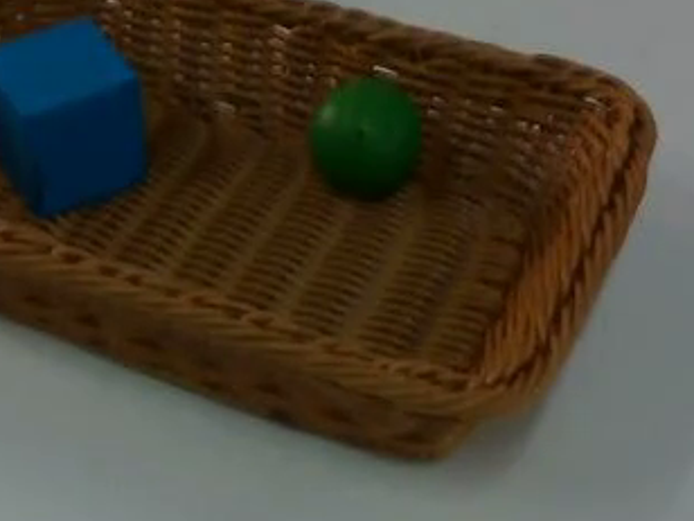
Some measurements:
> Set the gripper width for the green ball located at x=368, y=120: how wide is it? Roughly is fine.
2 in.
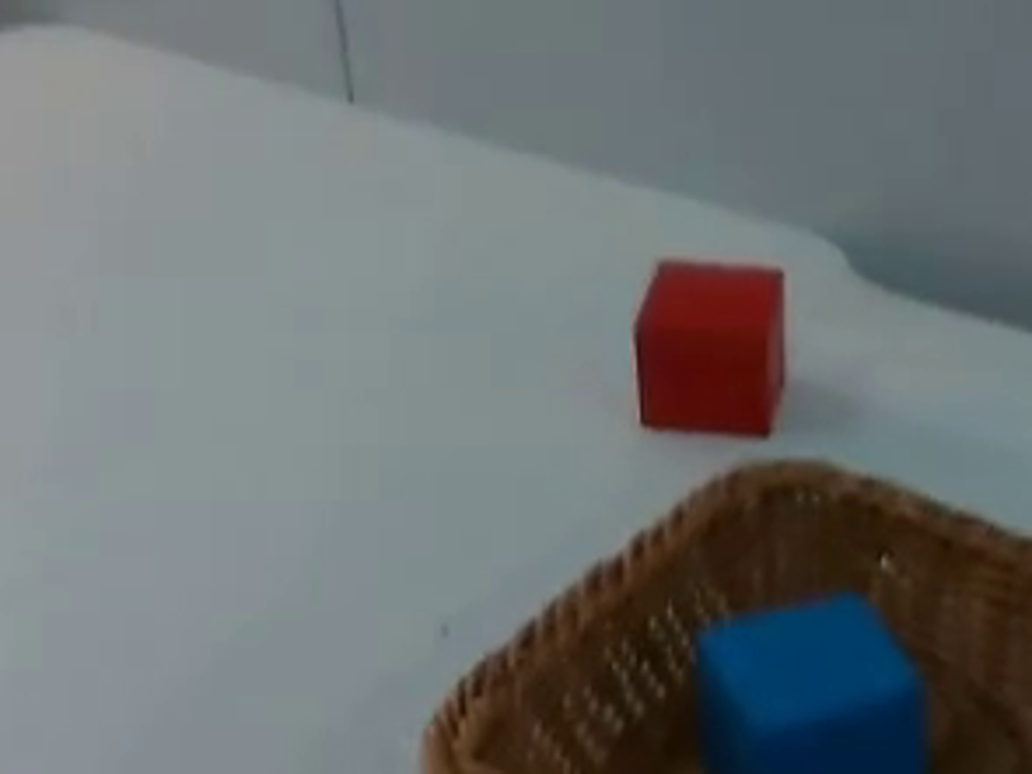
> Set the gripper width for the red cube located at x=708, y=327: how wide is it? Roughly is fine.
2 in.
